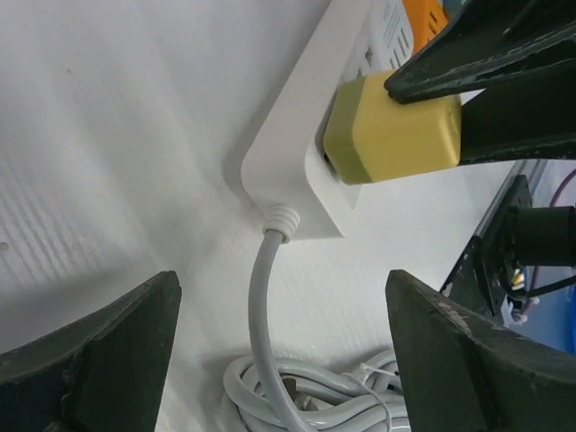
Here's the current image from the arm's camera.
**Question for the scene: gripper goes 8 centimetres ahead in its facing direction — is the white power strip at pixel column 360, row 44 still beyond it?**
yes

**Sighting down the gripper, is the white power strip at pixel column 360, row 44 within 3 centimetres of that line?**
no

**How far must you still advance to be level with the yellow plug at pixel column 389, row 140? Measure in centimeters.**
About 3.6 centimetres.

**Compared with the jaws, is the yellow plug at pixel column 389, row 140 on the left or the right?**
My answer: right.

